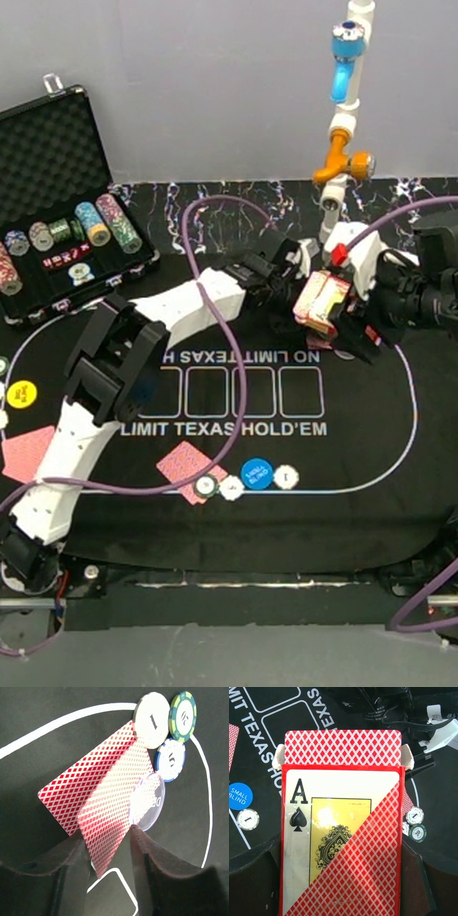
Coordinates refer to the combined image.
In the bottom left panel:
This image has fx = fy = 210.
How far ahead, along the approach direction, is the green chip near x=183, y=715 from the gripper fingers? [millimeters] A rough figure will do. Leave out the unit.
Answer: 83
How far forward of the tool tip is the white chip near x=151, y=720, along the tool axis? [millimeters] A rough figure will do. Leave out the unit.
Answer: 64
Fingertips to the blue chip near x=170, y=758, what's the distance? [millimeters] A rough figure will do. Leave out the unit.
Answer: 84
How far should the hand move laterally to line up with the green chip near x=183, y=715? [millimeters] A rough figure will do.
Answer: right by 61
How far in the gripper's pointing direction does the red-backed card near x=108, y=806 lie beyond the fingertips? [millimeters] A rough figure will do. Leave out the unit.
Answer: 5
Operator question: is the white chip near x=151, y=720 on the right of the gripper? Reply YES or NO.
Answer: YES.
